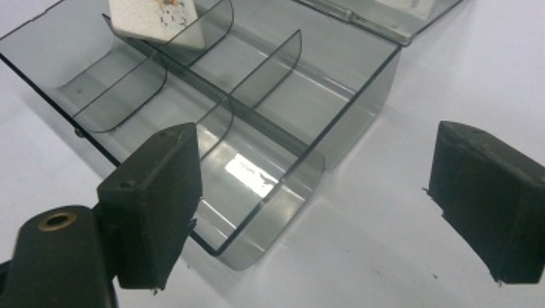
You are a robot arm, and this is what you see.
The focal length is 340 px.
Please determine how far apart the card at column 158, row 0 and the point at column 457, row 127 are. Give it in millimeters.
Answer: 197 millimeters
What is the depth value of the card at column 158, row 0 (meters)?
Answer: 0.21 meters
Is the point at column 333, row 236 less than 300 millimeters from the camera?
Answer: Yes
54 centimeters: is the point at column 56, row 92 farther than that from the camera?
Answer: No
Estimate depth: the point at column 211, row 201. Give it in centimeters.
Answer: 17 centimeters
